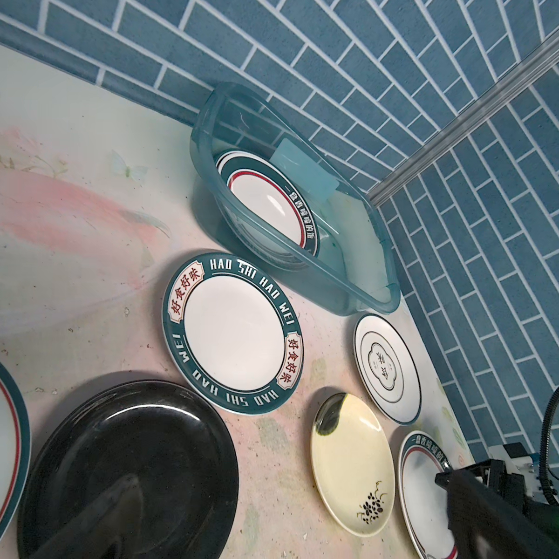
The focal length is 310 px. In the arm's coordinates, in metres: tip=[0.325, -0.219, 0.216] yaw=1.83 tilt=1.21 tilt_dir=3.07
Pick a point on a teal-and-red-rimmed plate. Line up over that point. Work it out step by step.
Teal-and-red-rimmed plate: pixel (232, 329)
Where the gripper would land: (97, 525)
Offset right in the picture ≈ 0.084 m
Offset up in the picture ≈ 0.179 m
Picture right, in the arm's axes = (cos(yaw), sin(yaw)) = (cos(1.83), sin(1.83)) = (-0.256, 0.967)
Picture up, in the arm's axes = (-sin(yaw), cos(yaw)) = (-0.967, -0.256)
Move = offset right · picture right + offset up · picture up = 0.084 · (-0.256, 0.967) + 0.179 · (-0.967, -0.256) = (-0.195, 0.035) m
Target = tip + move = (0.325, -0.219) + (-0.195, 0.035) = (0.130, -0.184) m
Distance to move = √((-0.195)² + 0.035²) = 0.198 m
Already lined up (within 0.02 m)? 0.198 ≥ 0.02, so no
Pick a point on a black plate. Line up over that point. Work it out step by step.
Black plate: pixel (139, 457)
Where the gripper would land: (97, 525)
Offset right in the picture ≈ 0.014 m
Offset up in the picture ≈ 0.042 m
Picture right, in the arm's axes = (cos(yaw), sin(yaw)) = (cos(1.83), sin(1.83)) = (-0.256, 0.967)
Picture up, in the arm's axes = (-sin(yaw), cos(yaw)) = (-0.967, -0.256)
Move = offset right · picture right + offset up · picture up = 0.014 · (-0.256, 0.967) + 0.042 · (-0.967, -0.256) = (-0.044, 0.003) m
Target = tip + move = (0.325, -0.219) + (-0.044, 0.003) = (0.281, -0.216) m
Distance to move = √((-0.044)² + 0.003²) = 0.044 m
Already lined up (within 0.02 m)? 0.044 ≥ 0.02, so no
